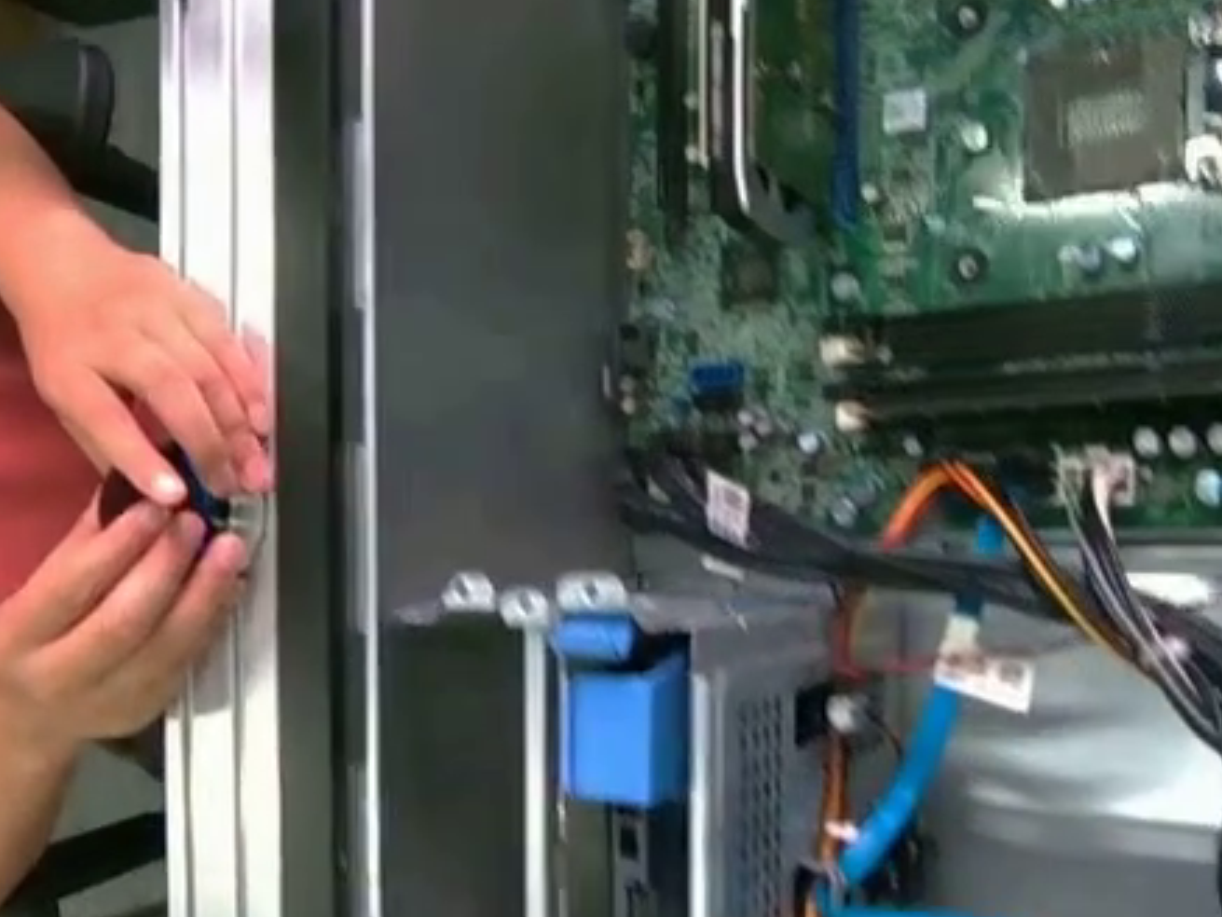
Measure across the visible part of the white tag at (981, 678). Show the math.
True span ≈ 2.5 cm
Edge pixels: (936, 670), (1032, 687)
Span in pixels = √((1032 - 936)² + (687 - 670)²) = 97 px
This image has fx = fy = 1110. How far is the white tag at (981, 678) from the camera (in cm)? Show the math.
Distance from the camera = focal length · true span / span in pixels = 1110 · 2.5 / 97 = 28.6 cm
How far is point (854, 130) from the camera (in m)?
0.349
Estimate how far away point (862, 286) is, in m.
0.352
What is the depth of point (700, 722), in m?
0.240
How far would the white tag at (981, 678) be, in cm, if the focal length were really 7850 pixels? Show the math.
Distance from the camera = focal length · true span / span in pixels = 7850 · 2.5 / 97 = 202.3 cm
